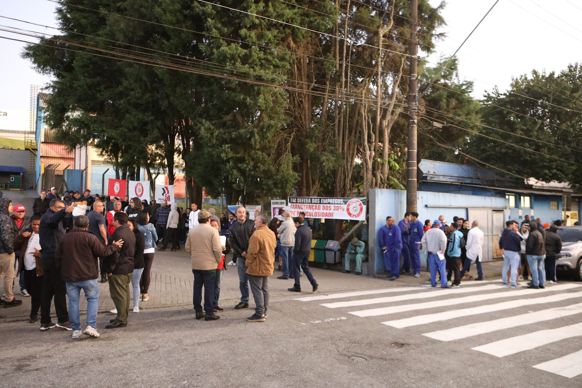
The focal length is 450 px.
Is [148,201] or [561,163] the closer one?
[148,201]

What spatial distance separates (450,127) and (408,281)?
530 inches

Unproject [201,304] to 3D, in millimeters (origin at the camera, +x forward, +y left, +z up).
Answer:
(8344, 1665, -2055)

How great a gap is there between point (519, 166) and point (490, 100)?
442cm

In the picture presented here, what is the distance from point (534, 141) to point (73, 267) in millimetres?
24899

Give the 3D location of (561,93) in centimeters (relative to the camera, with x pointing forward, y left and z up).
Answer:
(2498, -1502, 557)

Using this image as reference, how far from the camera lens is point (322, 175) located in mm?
18391

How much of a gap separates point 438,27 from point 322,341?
55.0 feet

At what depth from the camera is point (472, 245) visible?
42.9 feet

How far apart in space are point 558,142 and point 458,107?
651 cm

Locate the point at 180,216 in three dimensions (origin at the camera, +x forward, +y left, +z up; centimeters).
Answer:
(1803, 445, -90)

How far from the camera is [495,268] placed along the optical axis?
16328 mm

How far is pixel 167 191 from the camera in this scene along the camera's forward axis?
18.2 metres

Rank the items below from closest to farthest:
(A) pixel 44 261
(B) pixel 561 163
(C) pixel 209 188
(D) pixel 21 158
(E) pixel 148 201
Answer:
(A) pixel 44 261 → (C) pixel 209 188 → (E) pixel 148 201 → (B) pixel 561 163 → (D) pixel 21 158

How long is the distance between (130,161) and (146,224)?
40.2 feet

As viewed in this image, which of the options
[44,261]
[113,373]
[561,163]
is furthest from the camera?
[561,163]

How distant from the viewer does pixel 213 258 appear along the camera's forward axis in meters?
7.74

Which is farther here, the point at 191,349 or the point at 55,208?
the point at 55,208

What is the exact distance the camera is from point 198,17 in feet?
53.1

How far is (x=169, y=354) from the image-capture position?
18.8 feet

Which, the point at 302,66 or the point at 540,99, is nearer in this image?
the point at 302,66

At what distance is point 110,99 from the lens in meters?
20.7

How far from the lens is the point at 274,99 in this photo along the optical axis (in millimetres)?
15945
